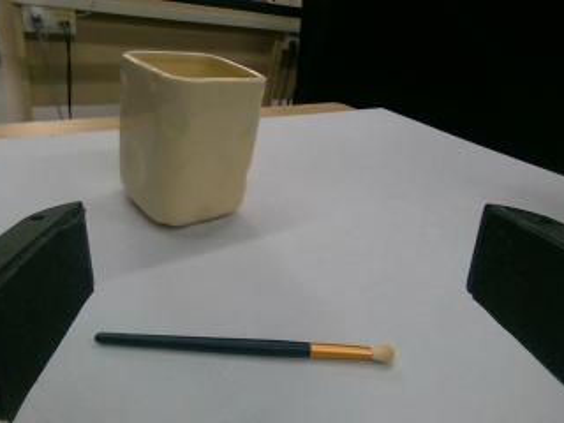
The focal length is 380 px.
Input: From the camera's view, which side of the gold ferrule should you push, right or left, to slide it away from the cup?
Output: left
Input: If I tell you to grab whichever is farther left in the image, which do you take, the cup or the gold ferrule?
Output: the cup
